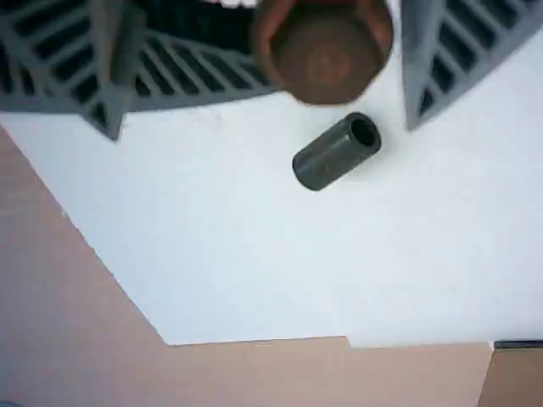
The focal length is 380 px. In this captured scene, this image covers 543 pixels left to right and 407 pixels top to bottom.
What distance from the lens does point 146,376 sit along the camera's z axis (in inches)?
9.51
